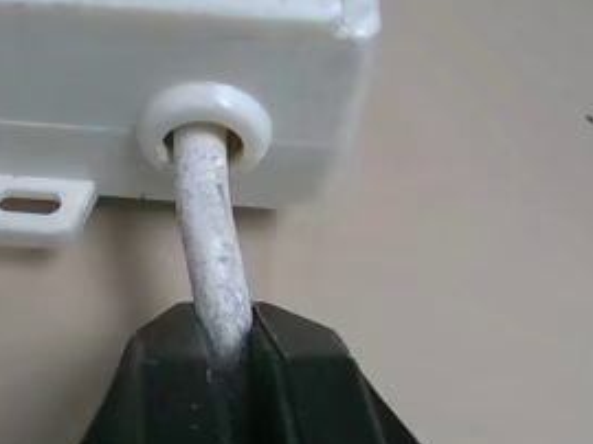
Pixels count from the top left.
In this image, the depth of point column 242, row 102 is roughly 11 centimetres.
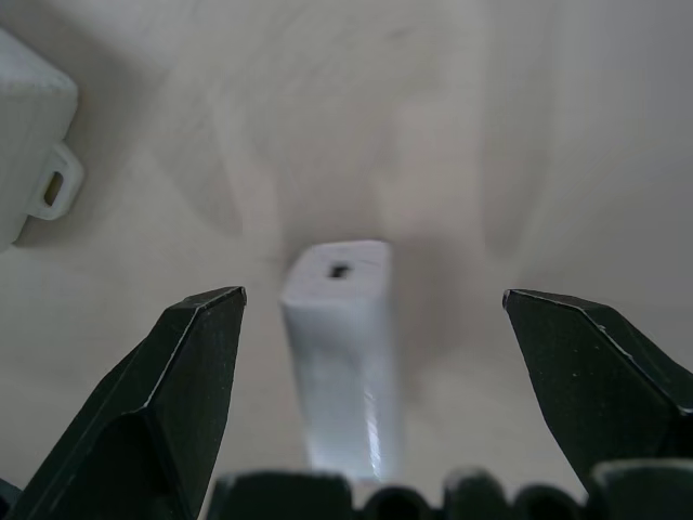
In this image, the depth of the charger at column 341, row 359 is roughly 10 centimetres.
